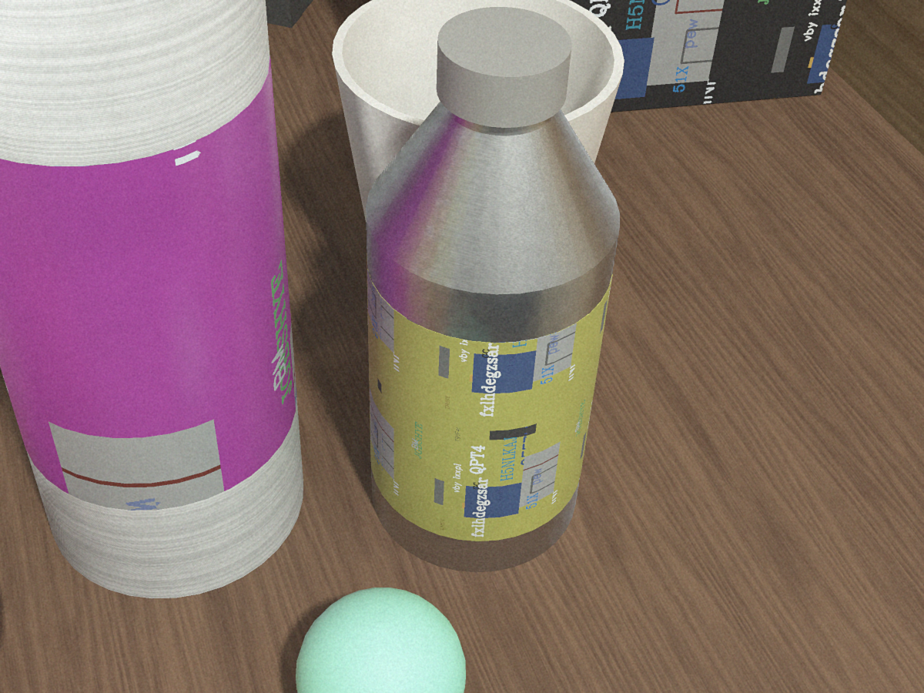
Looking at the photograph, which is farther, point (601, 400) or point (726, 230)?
point (726, 230)

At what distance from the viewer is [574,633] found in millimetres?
353

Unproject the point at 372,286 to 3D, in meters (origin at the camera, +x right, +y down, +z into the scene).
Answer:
(-0.023, -0.015, 0.316)

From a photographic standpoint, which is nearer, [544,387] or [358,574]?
[544,387]

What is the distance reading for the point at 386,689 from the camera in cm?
29.6

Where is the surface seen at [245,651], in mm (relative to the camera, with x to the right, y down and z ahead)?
(-60, 84, 345)

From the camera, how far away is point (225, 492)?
0.334 metres

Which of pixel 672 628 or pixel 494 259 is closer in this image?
pixel 494 259

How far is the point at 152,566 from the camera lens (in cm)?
34.5

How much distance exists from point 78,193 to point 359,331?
188 millimetres

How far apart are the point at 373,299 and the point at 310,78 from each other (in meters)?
0.259

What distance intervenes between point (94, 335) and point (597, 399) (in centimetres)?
18.7

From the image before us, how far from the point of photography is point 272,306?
0.313 m

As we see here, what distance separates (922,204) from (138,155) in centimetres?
35.3

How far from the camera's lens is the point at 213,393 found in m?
0.308

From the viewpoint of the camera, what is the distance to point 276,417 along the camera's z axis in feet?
1.103

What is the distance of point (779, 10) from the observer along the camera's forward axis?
521 millimetres

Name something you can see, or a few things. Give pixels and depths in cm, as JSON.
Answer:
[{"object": "bottle", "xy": [487, 302], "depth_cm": 29.2}]
